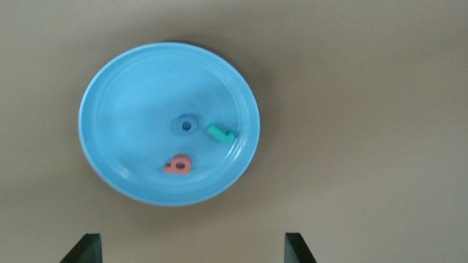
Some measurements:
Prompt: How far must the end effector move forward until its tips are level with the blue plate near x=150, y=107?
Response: 187 millimeters.

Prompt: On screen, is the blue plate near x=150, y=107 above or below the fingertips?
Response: Above.

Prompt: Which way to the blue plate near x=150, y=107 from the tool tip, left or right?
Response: Left.

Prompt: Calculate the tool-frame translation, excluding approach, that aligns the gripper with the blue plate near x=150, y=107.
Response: Left 61 millimeters / up 63 millimeters.

